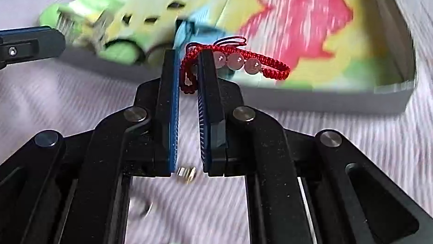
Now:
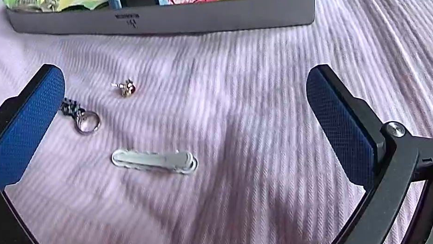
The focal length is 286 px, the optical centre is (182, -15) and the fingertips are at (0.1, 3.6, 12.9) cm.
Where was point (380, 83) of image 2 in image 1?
out of view
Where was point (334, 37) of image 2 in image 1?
[421, 138]
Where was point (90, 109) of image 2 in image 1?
[139, 188]
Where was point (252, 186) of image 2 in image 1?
out of view
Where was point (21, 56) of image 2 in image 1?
[55, 96]
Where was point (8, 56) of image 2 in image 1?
[39, 93]
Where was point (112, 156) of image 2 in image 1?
out of view
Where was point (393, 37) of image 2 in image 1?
out of view
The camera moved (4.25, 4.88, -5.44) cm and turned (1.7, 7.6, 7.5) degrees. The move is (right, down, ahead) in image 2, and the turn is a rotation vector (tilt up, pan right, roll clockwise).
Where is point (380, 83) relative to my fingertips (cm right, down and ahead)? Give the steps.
In image 1: out of view, so can't triangulate
Estimated depth: about 13.7 cm
Right of the camera: about 12.2 cm
Down from the camera: about 6.0 cm
Offset = (right, down, depth) - fingertips = (12.2, 6.0, 13.7) - (0.1, 3.6, 12.9) = (12.1, 2.4, 0.8) cm
Between the fingers? no
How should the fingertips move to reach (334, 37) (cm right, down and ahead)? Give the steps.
In image 1: (421, 138)
Lens distortion: too large to triangulate
Estimated depth: about 19.3 cm
Right of the camera: about 11.5 cm
Down from the camera: about 3.9 cm
Offset = (right, down, depth) - fingertips = (11.5, 3.9, 19.3) - (0.1, 3.6, 12.9) = (11.4, 0.3, 6.4) cm
Between the fingers? no
